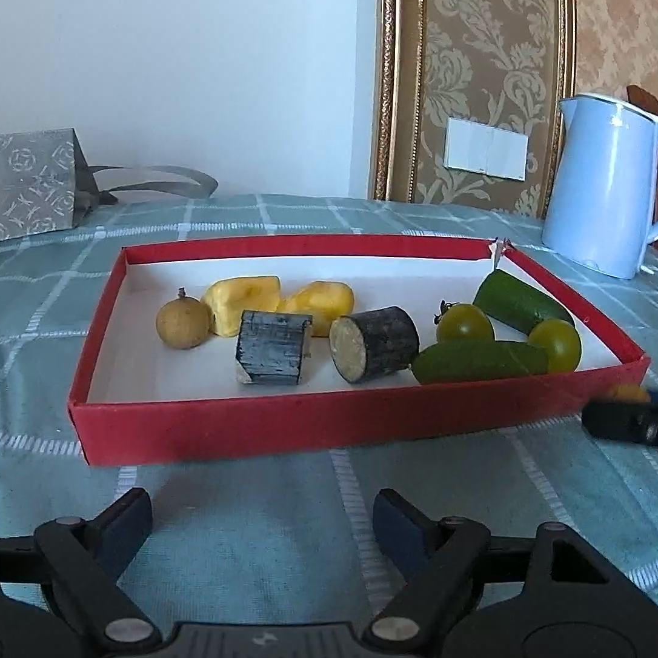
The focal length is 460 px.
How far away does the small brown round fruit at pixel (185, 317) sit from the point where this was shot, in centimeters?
Close to 23.8 cm.
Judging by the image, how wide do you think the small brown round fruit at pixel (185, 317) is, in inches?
It's about 1.2 in across.
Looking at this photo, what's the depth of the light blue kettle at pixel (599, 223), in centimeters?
42.6 cm from the camera.
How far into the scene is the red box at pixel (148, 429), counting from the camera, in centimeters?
I'd say 16.8 cm.
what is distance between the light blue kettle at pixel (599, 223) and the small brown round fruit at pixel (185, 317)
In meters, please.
About 0.530 m, straight-line.
